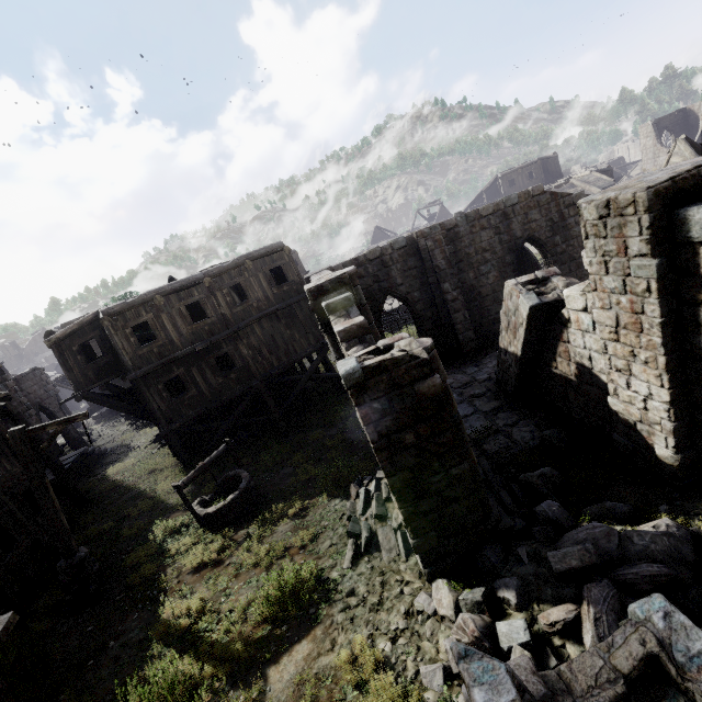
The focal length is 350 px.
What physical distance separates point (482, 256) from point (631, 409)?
1013 centimetres

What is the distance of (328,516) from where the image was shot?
9.83 meters

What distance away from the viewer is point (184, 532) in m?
11.1

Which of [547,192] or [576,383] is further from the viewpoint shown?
[547,192]

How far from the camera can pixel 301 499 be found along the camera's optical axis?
1115 centimetres

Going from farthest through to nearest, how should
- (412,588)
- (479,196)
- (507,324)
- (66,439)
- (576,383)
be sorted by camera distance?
(479,196), (66,439), (507,324), (576,383), (412,588)

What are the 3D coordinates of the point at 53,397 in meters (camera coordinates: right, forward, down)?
(-22.11, 26.06, 3.46)

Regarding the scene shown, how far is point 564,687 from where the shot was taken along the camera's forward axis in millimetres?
2039

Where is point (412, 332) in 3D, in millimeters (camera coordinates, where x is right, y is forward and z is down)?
(4842, 27422, -1414)

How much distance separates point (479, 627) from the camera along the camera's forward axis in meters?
4.73

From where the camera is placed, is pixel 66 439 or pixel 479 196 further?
pixel 479 196

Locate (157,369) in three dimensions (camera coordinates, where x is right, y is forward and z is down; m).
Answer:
(-8.58, 15.56, 0.80)

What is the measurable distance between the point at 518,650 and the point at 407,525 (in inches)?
80.3

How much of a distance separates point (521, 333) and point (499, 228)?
7936mm

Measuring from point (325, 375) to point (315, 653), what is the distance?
14747 millimetres

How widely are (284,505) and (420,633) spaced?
661cm

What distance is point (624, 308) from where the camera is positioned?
241 inches

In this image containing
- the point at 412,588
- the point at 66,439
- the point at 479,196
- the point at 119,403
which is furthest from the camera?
the point at 479,196

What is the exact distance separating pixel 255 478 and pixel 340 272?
9.09 m

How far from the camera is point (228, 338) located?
677 inches

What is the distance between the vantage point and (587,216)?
6082mm

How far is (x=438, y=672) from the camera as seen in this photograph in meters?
4.80

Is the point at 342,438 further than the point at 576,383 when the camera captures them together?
Yes
